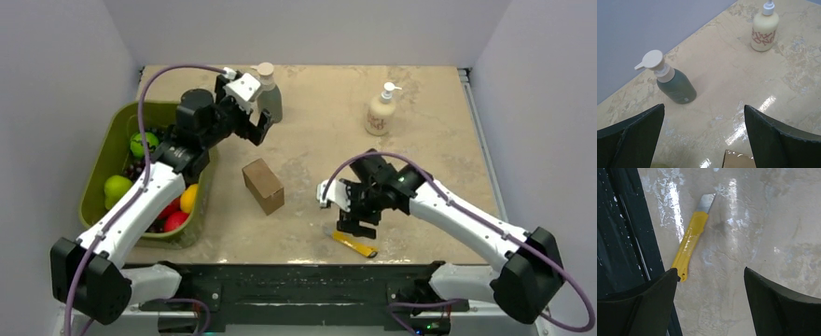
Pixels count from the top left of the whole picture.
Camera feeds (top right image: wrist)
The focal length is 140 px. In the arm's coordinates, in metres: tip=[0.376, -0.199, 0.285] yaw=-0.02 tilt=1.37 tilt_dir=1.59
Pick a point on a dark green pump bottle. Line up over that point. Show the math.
Dark green pump bottle: at (674, 86)
Where the gripper would land: (727, 141)
Error right in the image ~ -0.114 m
Error up in the image ~ 0.120 m
Image right, in the arm's axes = (cos(yaw), sin(yaw)) = (cos(-0.02), sin(-0.02)) = (1.000, -0.020)
Image up, in the arm's axes = (-sin(yaw), cos(yaw)) = (0.020, 1.000)
Move = error right * image right + error up * image up = -0.114 * (1.000, -0.020) + 0.120 * (0.020, 1.000) = (-0.112, 0.122) m
Goal = tip + move = (0.376, -0.199) + (-0.112, 0.122) = (0.264, -0.077) m
Distance to move = sqrt((-0.112)**2 + 0.122**2) = 0.166 m
Already lined up (within 0.02 m)? 0.166 >= 0.02, so no
